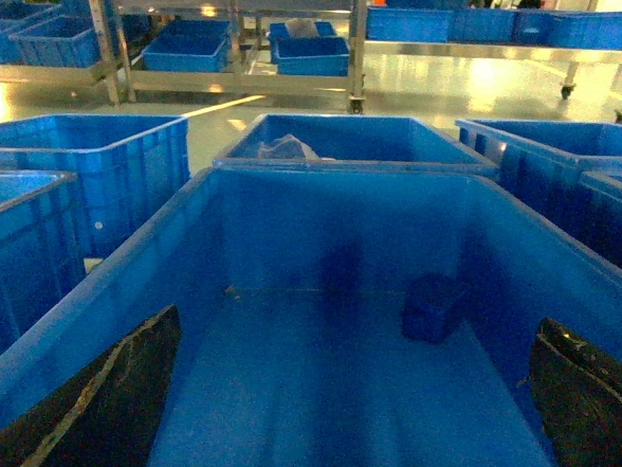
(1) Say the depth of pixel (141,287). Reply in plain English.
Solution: From the lens, pixel (141,287) is about 28.3 cm away.
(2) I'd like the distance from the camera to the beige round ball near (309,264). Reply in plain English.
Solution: I can't find the beige round ball in this picture.
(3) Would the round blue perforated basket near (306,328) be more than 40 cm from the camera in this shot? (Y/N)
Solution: There isn't a round blue perforated basket in this view.
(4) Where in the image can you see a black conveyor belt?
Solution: There isn't a black conveyor belt in this view.
